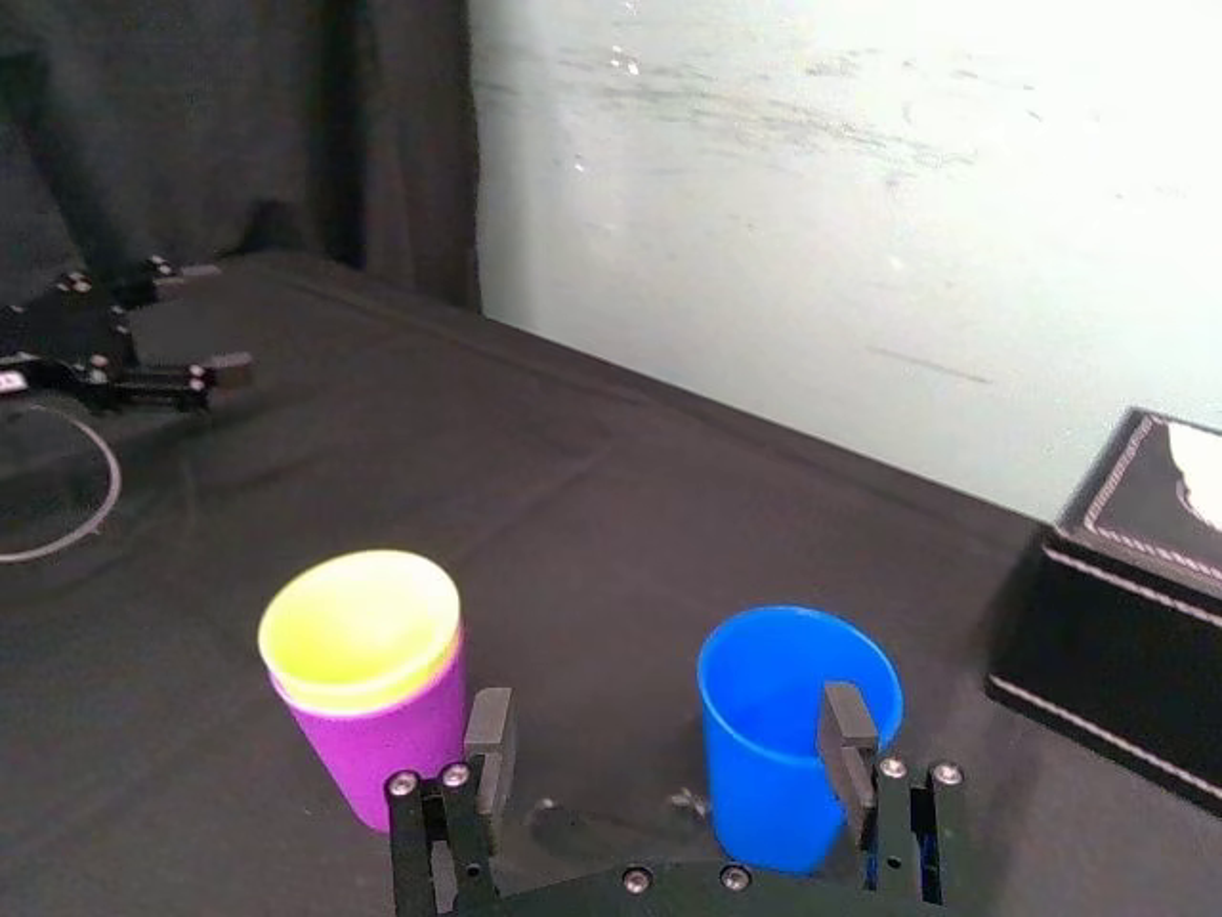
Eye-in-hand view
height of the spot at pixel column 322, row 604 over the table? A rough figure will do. 8 cm
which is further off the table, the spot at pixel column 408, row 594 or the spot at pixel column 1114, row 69 The spot at pixel column 1114, row 69
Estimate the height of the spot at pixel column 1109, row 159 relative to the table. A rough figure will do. 15 cm
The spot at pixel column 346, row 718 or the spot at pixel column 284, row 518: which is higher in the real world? The spot at pixel column 346, row 718
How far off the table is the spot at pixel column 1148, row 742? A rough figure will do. 2 cm
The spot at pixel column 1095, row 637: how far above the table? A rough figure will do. 6 cm
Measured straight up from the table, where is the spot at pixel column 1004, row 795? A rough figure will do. 0 cm
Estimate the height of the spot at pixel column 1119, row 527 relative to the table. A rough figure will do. 10 cm
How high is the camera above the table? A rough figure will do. 27 cm
